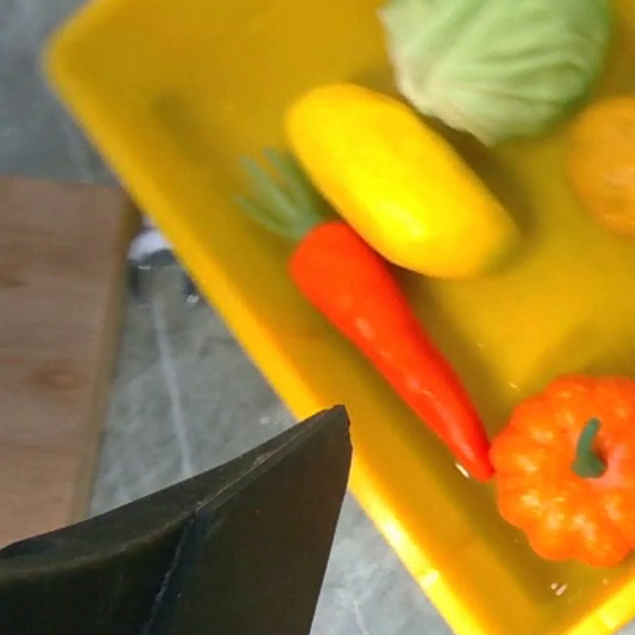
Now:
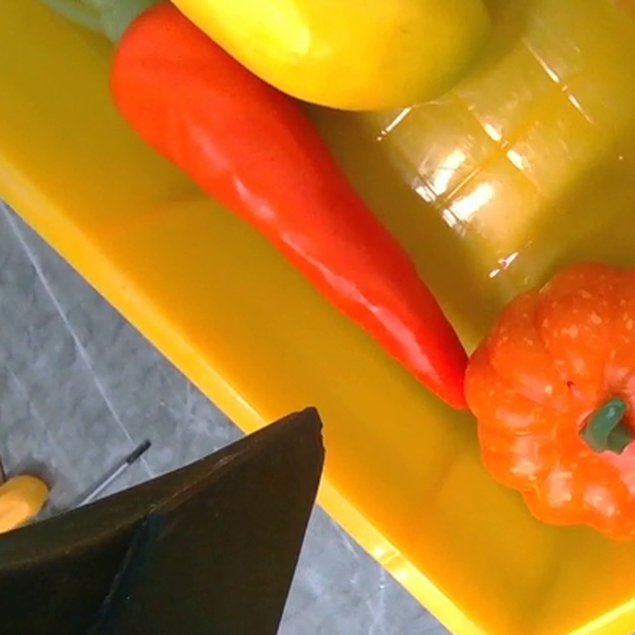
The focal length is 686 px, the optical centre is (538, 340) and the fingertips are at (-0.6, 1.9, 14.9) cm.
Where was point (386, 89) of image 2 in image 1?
[456, 264]
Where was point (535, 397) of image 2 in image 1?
[541, 441]
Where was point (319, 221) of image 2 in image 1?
[401, 342]
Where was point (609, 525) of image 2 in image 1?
[589, 544]
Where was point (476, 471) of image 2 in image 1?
[488, 540]
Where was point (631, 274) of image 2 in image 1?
[600, 373]
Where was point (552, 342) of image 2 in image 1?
[552, 402]
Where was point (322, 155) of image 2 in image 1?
[408, 305]
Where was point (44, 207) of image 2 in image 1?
[250, 321]
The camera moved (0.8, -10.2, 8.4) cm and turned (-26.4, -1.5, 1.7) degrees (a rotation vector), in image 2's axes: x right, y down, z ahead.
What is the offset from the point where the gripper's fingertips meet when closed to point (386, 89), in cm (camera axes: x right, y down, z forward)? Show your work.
Same point in image 1: (456, 264)
Lens distortion: small
Without the rotation = (456, 264) rotated by (26.4, 1.5, -1.7) degrees = (453, -97)
Shift in y = -97 - 89 = -186 px
Pixels from centre = -97 - 340 = -437 px
Depth = (focal length * move down - pixels from centre * move ahead) / shift = (686 * (-10.2) - (-437) * 8.4) / (-186) = (-6997.2 - (-3670.8)) / (-186) = -3326.4 / (-186) = 17.9 cm
Right of the camera = (x - centre x) * depth / focal length = (386 - 538) * 17.9 / 686 = -4.0 cm
Down from the camera = (y - centre y) * depth / focal length = (89 - 340) * 17.9 / 686 = -6.5 cm
From the fingertips = (right, down, depth) - fingertips = (-4.0, -6.5, 17.9) - (-0.6, 1.9, 14.9) = (-3.4, -8.4, 3.0) cm
Would the fingertips close on that exact spot? no
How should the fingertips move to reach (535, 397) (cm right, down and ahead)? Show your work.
Same point in image 1: (541, 441)
Lens distortion: small
Without the rotation = (541, 441) rotated by (26.4, 1.5, -1.7) degrees = (558, 116)
Shift in y = 116 - 397 = -281 px
Pixels from centre = 116 - 340 = -224 px
Depth = (focal length * move down - pixels from centre * move ahead) / shift = (686 * (-10.2) - (-224) * 8.4) / (-281) = (-6997.2 - (-1881.6)) / (-281) = -5115.6 / (-281) = 18.2 cm
Right of the camera = (x - centre x) * depth / focal length = (535 - 538) * 18.2 / 686 = -0.1 cm
Down from the camera = (y - centre y) * depth / focal length = (397 - 340) * 18.2 / 686 = 1.5 cm
From the fingertips = (right, down, depth) - fingertips = (-0.1, 1.5, 18.2) - (-0.6, 1.9, 14.9) = (0.5, -0.4, 3.3) cm
Would the fingertips close on that exact spot? no
